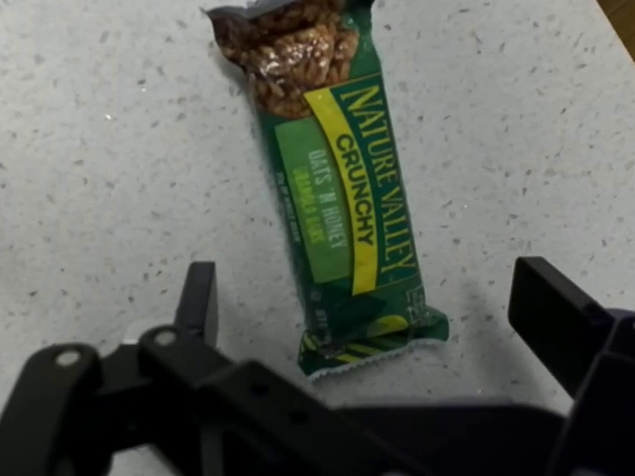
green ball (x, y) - Can't see any green ball
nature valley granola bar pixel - x=340, y=196
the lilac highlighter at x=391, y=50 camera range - No lilac highlighter in view
